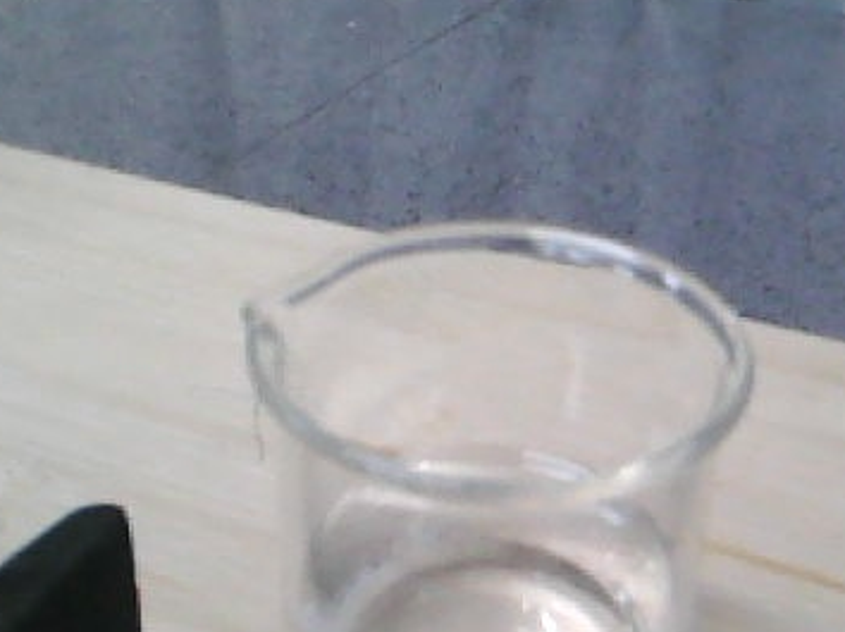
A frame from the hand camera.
TCP lateral offset to the wooden board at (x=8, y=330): Left by 9.9cm.
gripper approach distance the wooden board: 10.4cm.
